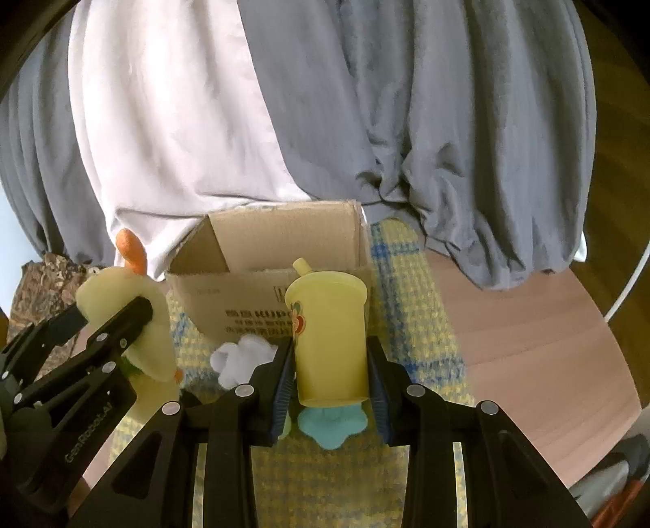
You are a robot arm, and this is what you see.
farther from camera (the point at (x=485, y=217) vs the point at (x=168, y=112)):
the point at (x=485, y=217)
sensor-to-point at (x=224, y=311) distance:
278 mm
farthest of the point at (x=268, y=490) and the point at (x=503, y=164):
the point at (x=503, y=164)
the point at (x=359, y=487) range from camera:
201 mm
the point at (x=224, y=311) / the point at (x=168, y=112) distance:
395 mm
